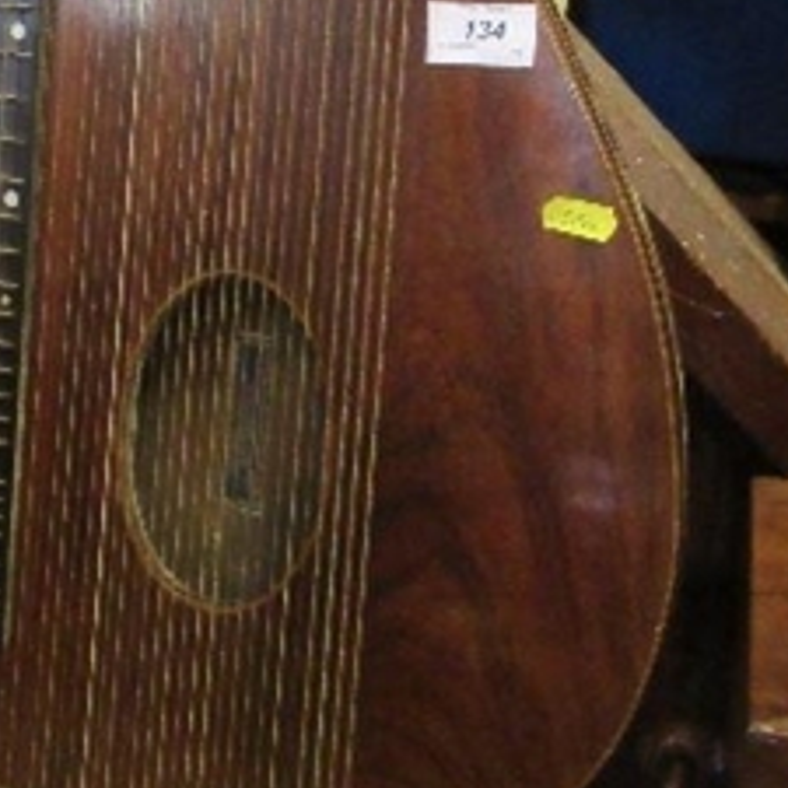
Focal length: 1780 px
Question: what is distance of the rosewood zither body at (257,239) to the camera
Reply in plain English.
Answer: Roughly 667 mm from the viewpoint.

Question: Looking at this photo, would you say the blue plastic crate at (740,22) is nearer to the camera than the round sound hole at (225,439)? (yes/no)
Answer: no

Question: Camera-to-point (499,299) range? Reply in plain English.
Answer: Around 632 mm.

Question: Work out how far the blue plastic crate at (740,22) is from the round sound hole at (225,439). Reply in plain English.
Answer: I'd say 389 mm.

